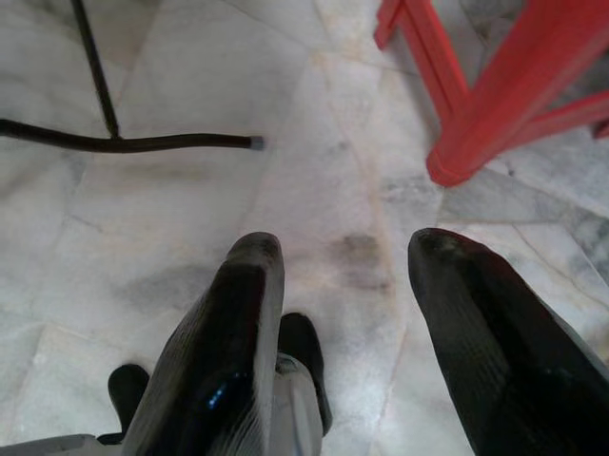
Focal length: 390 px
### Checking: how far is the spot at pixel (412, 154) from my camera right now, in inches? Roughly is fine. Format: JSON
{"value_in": 27}

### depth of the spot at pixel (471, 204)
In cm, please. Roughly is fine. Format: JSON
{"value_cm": 67}

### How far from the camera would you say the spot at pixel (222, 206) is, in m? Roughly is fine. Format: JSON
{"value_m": 0.69}

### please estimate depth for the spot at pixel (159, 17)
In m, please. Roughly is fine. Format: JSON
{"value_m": 0.83}

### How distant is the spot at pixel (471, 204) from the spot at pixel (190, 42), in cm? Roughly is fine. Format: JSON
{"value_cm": 64}

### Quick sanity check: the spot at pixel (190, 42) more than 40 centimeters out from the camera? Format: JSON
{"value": true}

